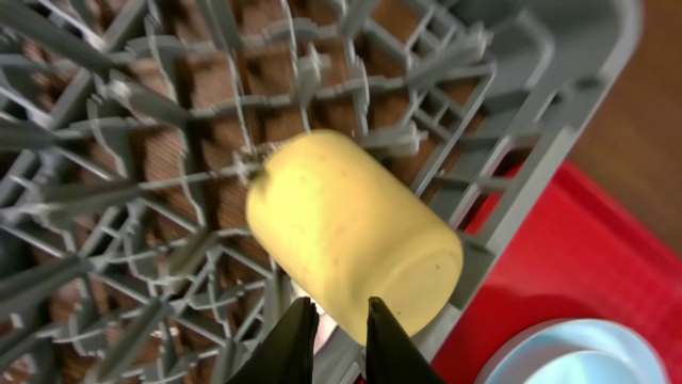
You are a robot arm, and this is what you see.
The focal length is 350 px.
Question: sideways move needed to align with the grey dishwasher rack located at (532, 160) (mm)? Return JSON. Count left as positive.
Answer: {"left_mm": -90}

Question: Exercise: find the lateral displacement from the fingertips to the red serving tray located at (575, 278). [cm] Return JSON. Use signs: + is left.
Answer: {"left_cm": -19}

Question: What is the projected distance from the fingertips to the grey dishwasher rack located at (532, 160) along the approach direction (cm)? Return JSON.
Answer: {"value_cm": 8}

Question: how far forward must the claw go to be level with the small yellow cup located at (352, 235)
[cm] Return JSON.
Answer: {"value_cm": 4}

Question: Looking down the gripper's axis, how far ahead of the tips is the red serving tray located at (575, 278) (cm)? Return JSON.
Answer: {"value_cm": 15}

